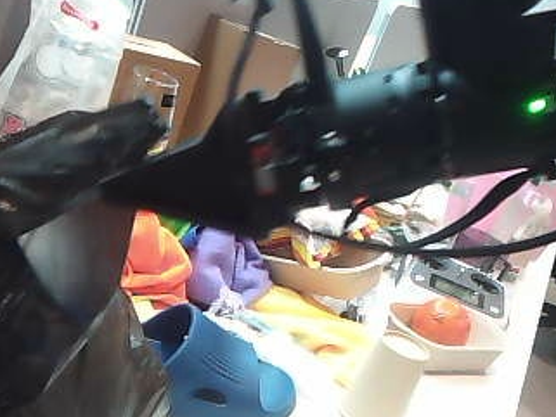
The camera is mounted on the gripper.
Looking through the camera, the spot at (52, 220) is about 14.5 in away.
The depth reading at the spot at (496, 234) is 54.0 in.
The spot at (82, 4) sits 35.3 in from the camera.
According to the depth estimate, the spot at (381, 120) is 13.5 in from the camera.
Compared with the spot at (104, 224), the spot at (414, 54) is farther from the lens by 97.8 in.
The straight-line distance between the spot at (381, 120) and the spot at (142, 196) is 4.5 in.
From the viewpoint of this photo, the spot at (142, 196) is 14.4 in away.
